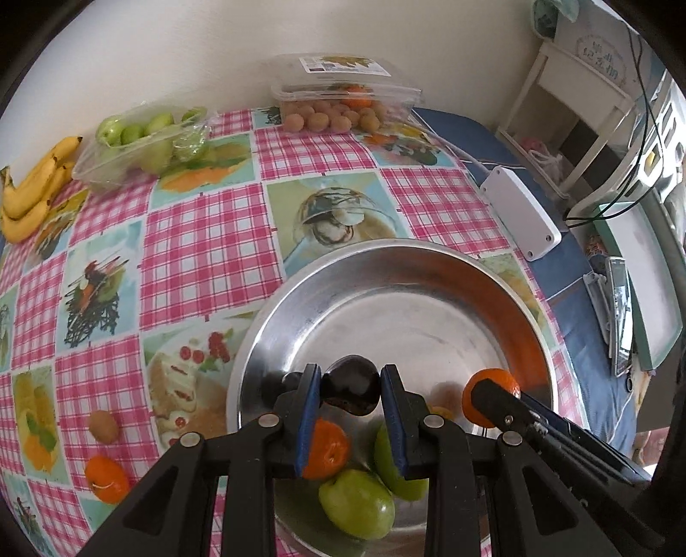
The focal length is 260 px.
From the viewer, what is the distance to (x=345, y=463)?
12.8 cm

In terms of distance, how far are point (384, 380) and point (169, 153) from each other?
296 mm

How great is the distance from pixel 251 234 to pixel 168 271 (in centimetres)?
7.8

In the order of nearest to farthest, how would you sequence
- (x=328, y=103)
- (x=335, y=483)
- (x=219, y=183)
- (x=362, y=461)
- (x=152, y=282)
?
(x=335, y=483)
(x=362, y=461)
(x=152, y=282)
(x=219, y=183)
(x=328, y=103)

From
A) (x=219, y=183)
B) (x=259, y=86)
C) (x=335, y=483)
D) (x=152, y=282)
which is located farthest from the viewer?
(x=259, y=86)

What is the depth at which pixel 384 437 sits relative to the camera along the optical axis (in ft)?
0.450

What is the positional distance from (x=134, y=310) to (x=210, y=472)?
169mm

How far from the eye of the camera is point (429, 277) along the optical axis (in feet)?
0.651

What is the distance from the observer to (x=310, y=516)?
118mm

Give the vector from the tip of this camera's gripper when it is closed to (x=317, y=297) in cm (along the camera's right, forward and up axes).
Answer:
(-1.9, 4.1, 3.8)

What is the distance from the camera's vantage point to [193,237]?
0.639ft

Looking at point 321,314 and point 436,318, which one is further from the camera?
point 436,318

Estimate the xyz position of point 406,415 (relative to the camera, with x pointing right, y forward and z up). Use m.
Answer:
(0.020, 0.082, -0.039)

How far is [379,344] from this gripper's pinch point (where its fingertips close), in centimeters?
5.9

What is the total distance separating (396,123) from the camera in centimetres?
29.5

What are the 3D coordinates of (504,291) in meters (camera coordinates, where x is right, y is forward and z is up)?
(0.126, 0.184, 0.008)

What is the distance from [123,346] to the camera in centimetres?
14.8

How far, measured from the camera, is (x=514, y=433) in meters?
0.065

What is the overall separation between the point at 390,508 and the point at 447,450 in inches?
3.43

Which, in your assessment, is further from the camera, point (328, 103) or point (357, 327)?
point (328, 103)

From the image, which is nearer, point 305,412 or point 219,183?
point 305,412

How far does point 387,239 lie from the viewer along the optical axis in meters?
0.182

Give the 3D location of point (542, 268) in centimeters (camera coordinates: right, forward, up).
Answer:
(23.6, 25.4, 4.1)

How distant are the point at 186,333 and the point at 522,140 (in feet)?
2.182

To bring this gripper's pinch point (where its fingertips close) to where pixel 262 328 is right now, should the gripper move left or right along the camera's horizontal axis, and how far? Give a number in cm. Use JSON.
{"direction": "left", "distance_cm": 4.8}

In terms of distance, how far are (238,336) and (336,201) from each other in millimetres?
148

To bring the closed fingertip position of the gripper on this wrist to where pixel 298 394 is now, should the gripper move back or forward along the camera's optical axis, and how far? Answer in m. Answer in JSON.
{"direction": "back", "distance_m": 0.036}
